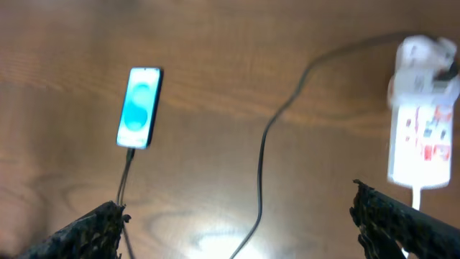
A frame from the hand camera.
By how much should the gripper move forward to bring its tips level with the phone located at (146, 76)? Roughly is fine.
15 in
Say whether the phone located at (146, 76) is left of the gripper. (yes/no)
Yes
